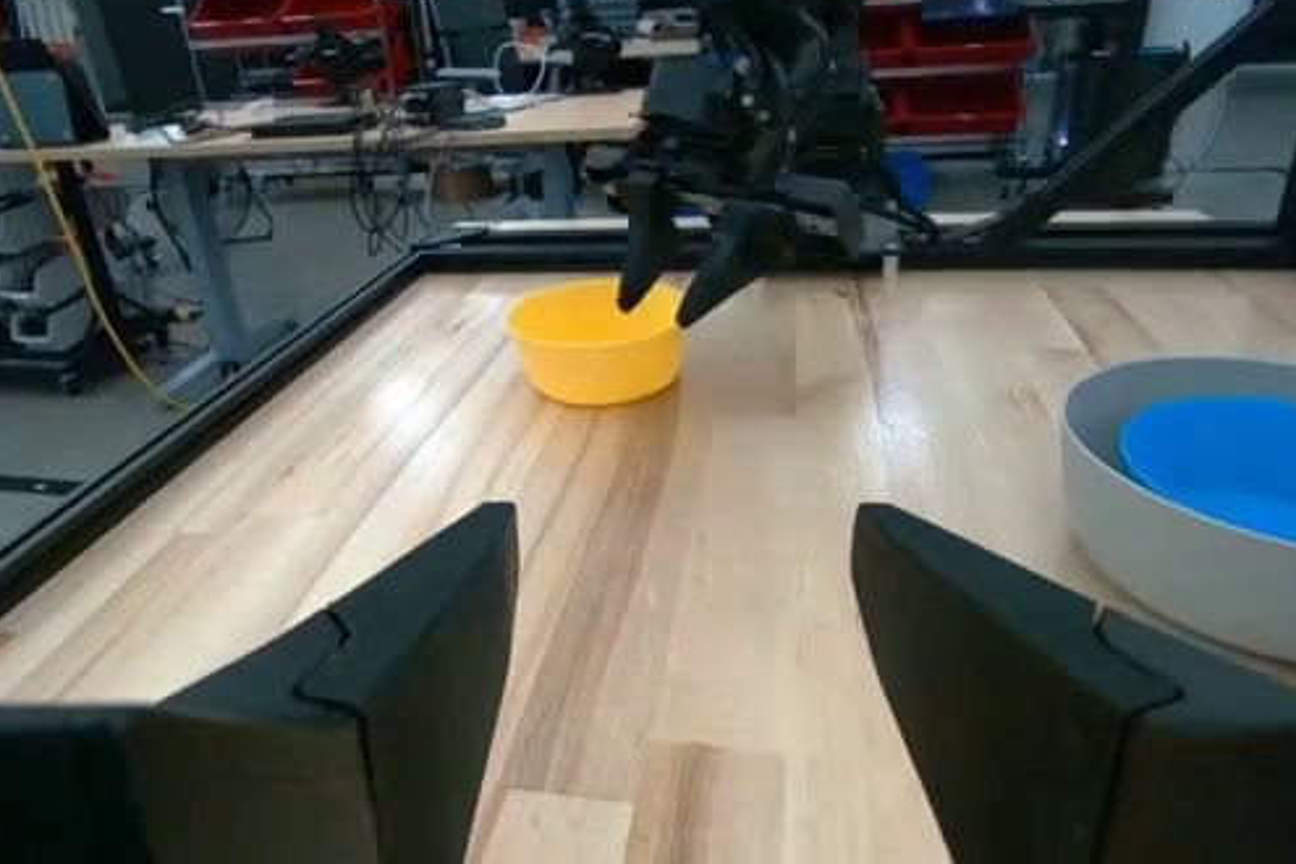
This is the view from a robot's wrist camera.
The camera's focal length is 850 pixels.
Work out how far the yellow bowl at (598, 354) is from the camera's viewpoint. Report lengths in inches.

about 20.1 inches

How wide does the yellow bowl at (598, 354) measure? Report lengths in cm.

about 10.4 centimetres

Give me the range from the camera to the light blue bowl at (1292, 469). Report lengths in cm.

about 36.5 centimetres

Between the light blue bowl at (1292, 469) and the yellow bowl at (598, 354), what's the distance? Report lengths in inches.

about 13.5 inches

